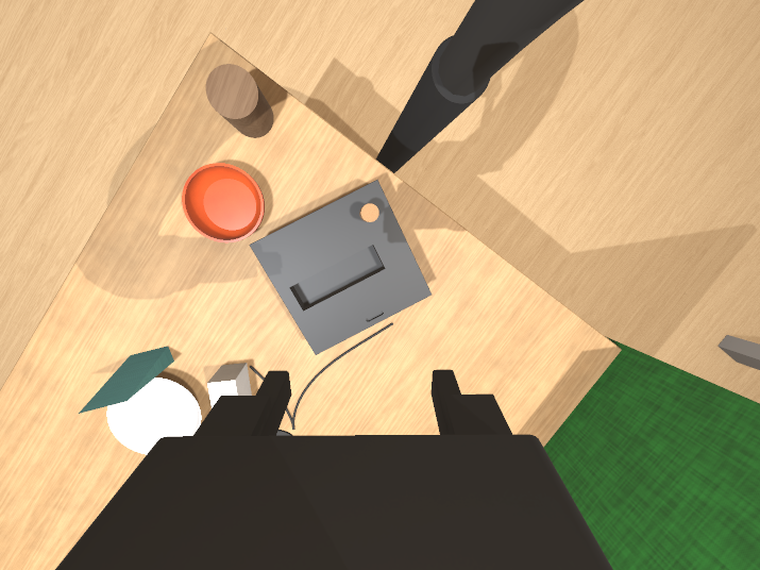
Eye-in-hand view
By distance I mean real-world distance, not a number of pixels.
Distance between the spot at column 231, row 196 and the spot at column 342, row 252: 18.8 cm
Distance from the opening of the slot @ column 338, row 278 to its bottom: 2.7 cm
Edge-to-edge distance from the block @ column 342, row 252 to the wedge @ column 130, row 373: 20.8 cm
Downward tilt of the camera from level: 77°
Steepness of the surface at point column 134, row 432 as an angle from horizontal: 42°
